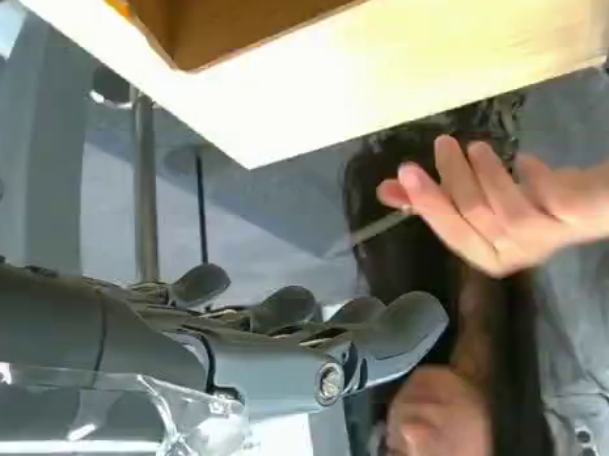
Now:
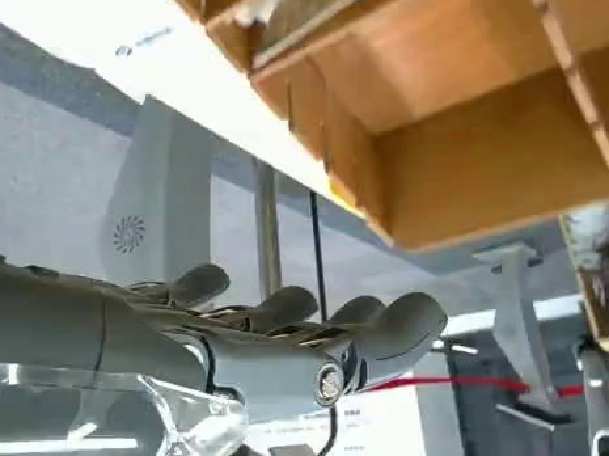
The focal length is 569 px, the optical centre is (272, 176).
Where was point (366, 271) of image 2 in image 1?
[258, 256]
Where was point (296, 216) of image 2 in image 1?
[183, 196]
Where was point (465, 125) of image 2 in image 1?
out of view
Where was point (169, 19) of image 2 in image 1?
out of view
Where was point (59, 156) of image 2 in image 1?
out of view
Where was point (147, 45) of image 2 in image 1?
out of view
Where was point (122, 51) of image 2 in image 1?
out of view
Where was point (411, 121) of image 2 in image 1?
out of view
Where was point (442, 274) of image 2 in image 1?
[328, 259]
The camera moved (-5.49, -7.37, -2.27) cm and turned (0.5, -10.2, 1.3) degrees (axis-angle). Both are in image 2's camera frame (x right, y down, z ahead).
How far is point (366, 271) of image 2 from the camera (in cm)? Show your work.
In image 1: (258, 256)
Lens distortion: small
With the camera's turn undone = (258, 256) rotated by (-0.5, 10.2, -1.3) degrees = (362, 261)
Shift in y = 261 - 271 = -10 px
Pixels from centre = 261 - 176 = 85 px
Depth = (focal length * move down - pixels from centre * move ahead) / shift = (569 * (-7.37) - 85 * (-2.27)) / (-10) = (-4193.53 - (-192.95)) / (-10) = -4000.58 / (-10) = 400.1 cm
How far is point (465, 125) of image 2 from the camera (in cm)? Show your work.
In image 1: out of view, so can't triangulate
Estimated depth ~ 25.5 cm
